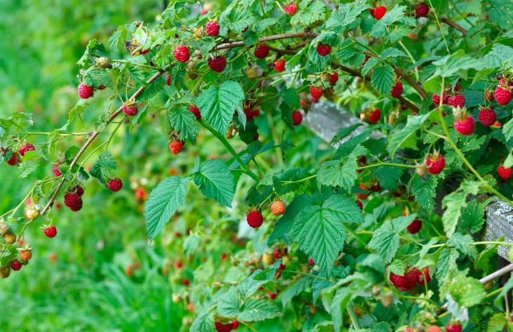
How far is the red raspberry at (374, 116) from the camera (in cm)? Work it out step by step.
Edges: (374, 108), (374, 124)
True span ≈ 2.2 cm
Span in the image = 124 - 108 = 16 px
Focal length ≈ 1320 px
Depth = focal length * true span / span in the image = 1320 * 2.2 / 16 = 181.5 cm
